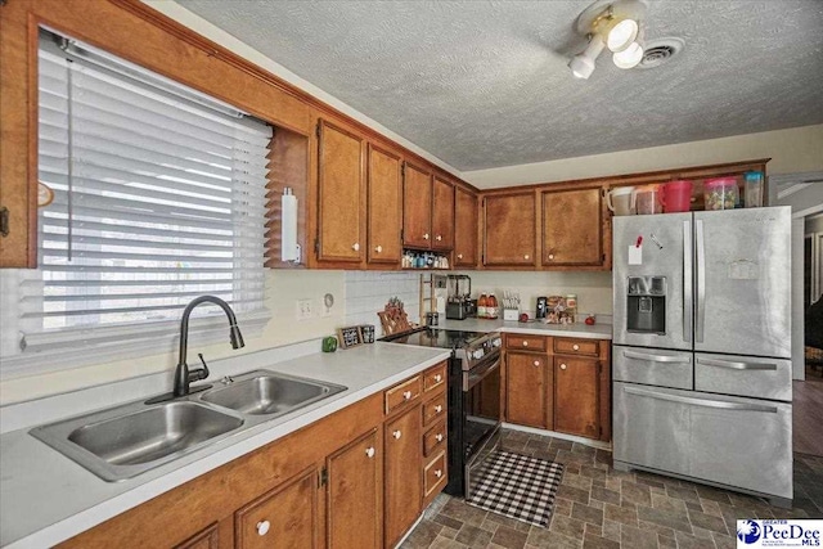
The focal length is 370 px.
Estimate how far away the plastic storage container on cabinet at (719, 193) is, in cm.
253.9
